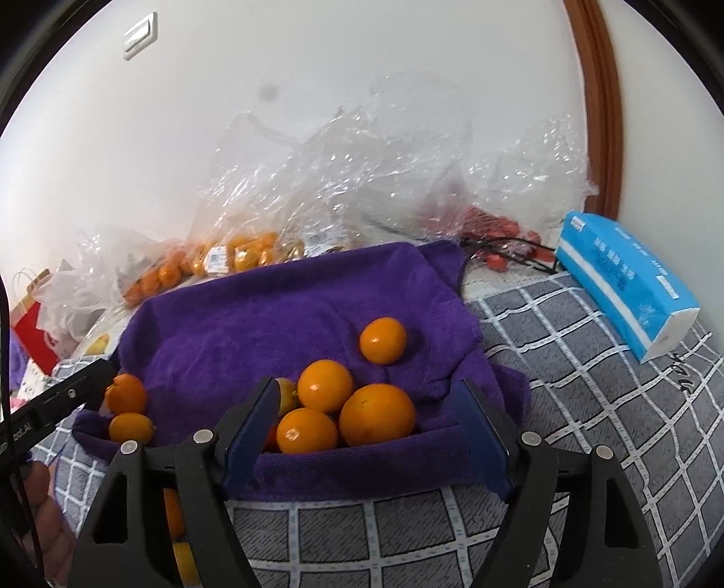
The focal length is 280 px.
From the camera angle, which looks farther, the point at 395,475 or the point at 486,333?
the point at 486,333

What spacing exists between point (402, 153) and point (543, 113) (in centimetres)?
32.1

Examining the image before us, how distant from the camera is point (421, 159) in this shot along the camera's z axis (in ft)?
0.763

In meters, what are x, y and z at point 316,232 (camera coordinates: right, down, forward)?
(-0.060, -0.088, 0.312)

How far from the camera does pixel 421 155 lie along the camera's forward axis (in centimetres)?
22.9

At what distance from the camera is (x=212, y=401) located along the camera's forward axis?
0.600 feet

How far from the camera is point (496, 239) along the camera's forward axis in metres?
0.282

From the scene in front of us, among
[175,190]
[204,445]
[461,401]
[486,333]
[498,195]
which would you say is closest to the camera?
[204,445]

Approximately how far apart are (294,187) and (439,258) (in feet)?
0.677

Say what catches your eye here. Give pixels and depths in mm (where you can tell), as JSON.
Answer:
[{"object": "towel", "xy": [281, 317], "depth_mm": 257}, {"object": "blue tissue pack", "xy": [625, 281]}]

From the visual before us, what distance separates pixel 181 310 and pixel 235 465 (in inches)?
10.90

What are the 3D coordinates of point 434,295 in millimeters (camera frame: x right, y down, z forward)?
(48, -9, 197)

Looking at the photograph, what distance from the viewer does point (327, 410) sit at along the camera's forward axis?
15.5 cm

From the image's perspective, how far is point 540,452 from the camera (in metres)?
0.061

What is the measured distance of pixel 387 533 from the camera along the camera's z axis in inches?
4.15

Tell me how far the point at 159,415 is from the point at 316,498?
152 millimetres

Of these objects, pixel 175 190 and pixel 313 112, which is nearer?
pixel 313 112

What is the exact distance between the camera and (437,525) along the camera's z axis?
4.10 inches
